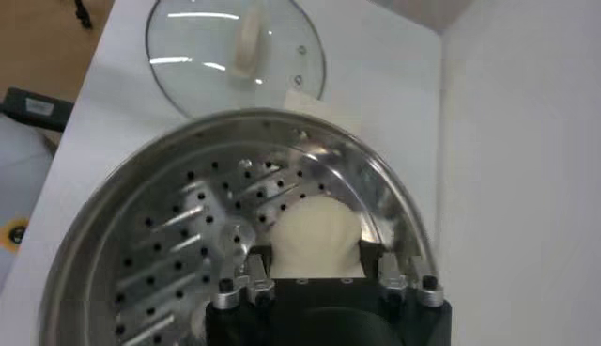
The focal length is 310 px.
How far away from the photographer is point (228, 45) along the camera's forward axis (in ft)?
1.613

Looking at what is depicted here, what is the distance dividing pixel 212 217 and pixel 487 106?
1.620ft

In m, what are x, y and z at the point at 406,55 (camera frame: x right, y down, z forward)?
(0.207, -0.245, 0.617)

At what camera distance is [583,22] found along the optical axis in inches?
16.55

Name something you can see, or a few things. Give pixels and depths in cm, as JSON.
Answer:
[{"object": "smooth round baozi", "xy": [319, 237], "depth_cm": 23.2}]

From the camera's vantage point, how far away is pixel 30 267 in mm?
355

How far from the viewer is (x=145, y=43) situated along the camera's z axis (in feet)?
1.484

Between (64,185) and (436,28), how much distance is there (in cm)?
73.4

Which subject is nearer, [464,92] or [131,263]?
[131,263]

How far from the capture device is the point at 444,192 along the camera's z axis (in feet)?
1.864

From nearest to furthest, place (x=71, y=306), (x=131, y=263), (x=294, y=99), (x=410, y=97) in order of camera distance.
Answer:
(x=71, y=306), (x=131, y=263), (x=294, y=99), (x=410, y=97)

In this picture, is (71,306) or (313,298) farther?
(71,306)

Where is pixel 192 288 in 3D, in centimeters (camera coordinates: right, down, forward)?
(-9.7, 9.6, 27.0)

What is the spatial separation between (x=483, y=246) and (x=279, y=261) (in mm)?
386

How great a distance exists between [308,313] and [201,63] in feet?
1.434

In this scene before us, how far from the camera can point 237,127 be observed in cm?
26.1

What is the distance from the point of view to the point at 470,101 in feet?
1.857

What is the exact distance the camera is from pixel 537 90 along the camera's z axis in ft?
1.493
